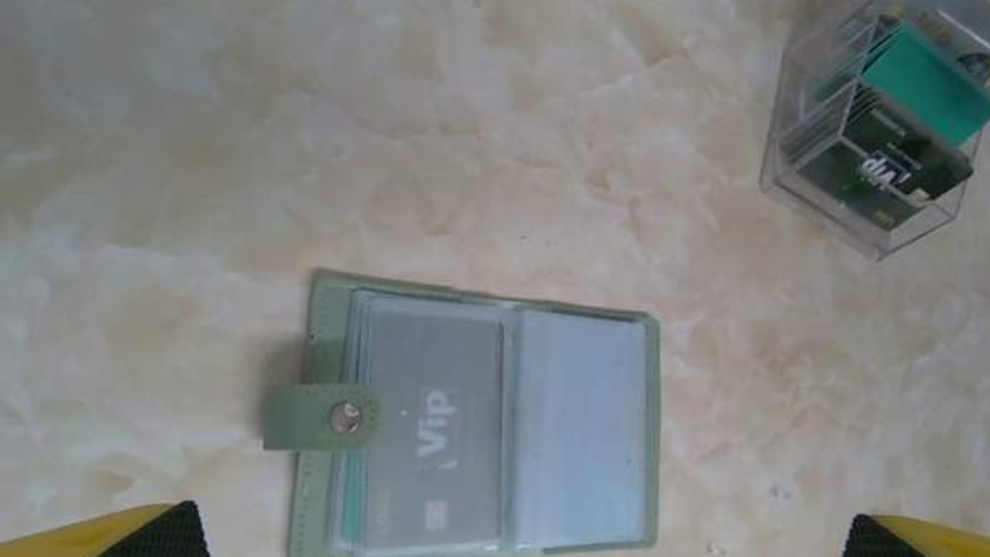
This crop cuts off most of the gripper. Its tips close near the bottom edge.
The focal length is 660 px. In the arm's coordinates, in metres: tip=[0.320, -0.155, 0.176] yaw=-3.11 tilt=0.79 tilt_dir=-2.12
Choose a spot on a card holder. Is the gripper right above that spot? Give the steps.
Card holder: at (506, 436)
Spot straight below the gripper: (304, 471)
Gap right in the image: about 0.077 m
Gap up in the image: about 0.013 m
Image right, in the arm's axes = (cos(yaw), sin(yaw)) = (cos(-3.11), sin(-3.11)) = (-1.000, -0.032)
Image up, in the arm's axes = (-sin(yaw), cos(yaw)) = (0.032, -1.000)
Move = gap right * image right + gap up * image up = 0.077 * (-1.000, -0.032) + 0.013 * (0.032, -1.000) = (-0.077, -0.015) m
New position = tip + move = (0.320, -0.155) + (-0.077, -0.015) = (0.243, -0.170) m
Length of the move = sqrt((-0.077)^2 + (-0.015)^2) = 0.078 m
Lined up (within 0.02 m)? 0.078 >= 0.02, so no
